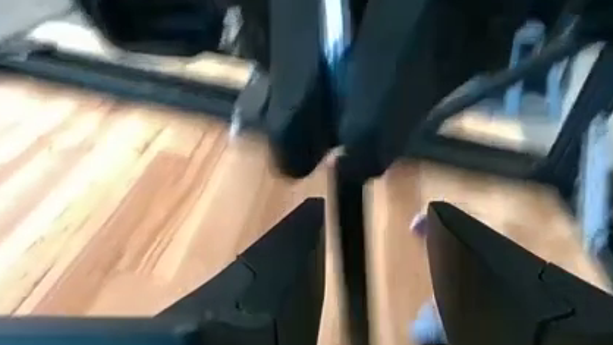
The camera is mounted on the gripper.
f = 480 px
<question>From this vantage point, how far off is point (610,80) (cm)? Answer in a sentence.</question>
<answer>In this image, the depth of point (610,80) is roughly 51.6 centimetres.</answer>
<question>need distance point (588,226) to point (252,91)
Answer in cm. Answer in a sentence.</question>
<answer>Measured in 3D, the distance from point (588,226) to point (252,91) is 45.5 centimetres.</answer>
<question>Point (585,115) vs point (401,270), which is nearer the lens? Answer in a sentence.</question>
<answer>Of point (585,115) and point (401,270), the one in front from the camera's view is point (401,270).</answer>
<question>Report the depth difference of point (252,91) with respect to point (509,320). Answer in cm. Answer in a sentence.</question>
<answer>Compared with point (509,320), point (252,91) is farther from the lens by 58.7 centimetres.</answer>
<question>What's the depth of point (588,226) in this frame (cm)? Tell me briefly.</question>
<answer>The scene depth at point (588,226) is 53.5 centimetres.</answer>
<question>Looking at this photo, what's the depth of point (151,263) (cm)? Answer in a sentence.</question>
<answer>From the look of it, point (151,263) is 40.1 centimetres from the camera.</answer>
